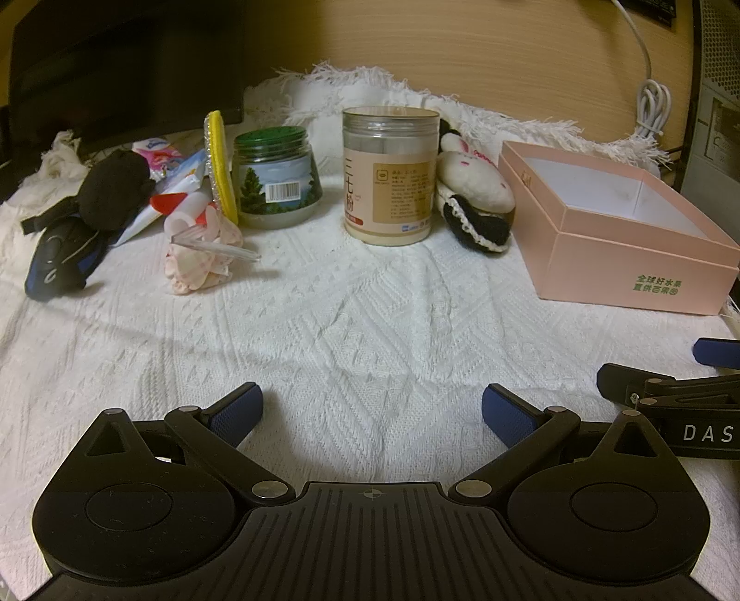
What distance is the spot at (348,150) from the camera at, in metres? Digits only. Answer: 0.237
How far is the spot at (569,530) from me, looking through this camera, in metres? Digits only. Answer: 0.043
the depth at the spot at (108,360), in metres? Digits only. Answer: 0.165
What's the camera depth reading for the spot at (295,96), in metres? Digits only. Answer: 0.376
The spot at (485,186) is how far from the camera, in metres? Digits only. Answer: 0.257
